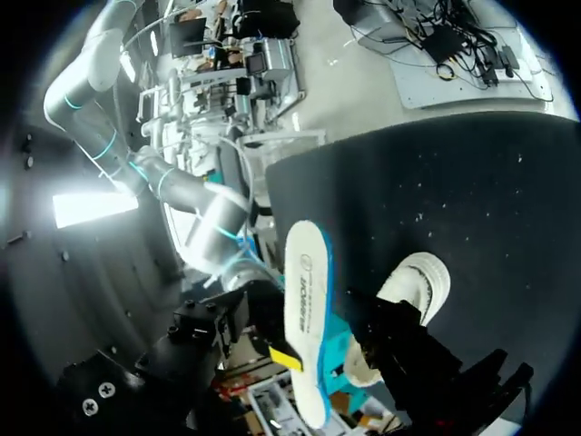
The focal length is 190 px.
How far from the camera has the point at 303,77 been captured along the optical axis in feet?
4.490

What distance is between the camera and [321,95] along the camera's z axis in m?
1.274

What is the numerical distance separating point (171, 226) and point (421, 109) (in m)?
5.401

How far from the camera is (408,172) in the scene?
19.2cm

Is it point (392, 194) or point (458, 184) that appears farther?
point (392, 194)

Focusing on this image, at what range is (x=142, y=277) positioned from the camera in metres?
3.107

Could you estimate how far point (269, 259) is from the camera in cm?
147.2

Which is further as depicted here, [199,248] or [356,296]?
[199,248]

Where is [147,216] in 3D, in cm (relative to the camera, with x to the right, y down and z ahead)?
(-387.3, -17.9, 390.0)

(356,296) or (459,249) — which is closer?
(356,296)

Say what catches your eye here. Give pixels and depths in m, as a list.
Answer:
- insole (306, 318): 0.140 m

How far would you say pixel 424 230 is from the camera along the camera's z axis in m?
0.192

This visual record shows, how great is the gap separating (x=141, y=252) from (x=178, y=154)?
303.8 centimetres

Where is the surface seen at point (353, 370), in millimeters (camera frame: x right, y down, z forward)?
(75, 193, 190)

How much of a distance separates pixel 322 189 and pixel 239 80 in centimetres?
213.7

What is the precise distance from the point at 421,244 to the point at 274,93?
216.0cm

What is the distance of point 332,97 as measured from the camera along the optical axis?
118.1 centimetres

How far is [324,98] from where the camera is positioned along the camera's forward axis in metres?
1.257
